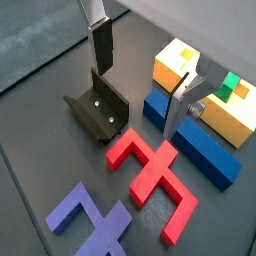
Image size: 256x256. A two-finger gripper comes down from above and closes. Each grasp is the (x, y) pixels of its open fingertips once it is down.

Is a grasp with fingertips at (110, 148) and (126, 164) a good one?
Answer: Yes

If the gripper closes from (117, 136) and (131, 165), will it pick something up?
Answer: Yes

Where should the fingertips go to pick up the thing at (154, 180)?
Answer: [[133, 167], [160, 205]]

